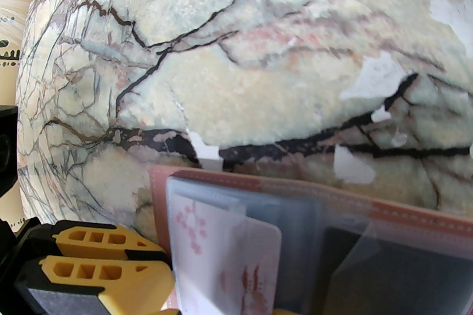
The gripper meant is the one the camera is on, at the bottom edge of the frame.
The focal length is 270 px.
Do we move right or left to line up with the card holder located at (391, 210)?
Right, I think.
